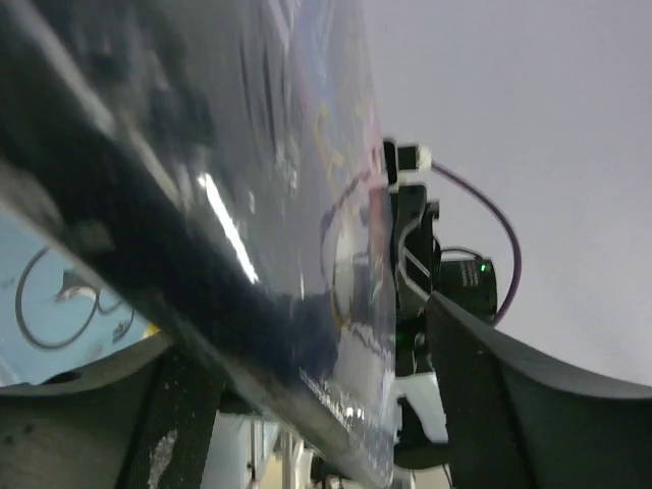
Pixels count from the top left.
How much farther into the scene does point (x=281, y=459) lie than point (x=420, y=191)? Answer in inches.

43.4 inches

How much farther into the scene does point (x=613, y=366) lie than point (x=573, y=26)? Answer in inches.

4.5 inches

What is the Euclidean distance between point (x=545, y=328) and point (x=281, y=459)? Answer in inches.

41.2 inches

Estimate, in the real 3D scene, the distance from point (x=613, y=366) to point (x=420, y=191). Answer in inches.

31.1 inches

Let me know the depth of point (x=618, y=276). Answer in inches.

31.1 inches

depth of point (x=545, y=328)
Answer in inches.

32.5 inches

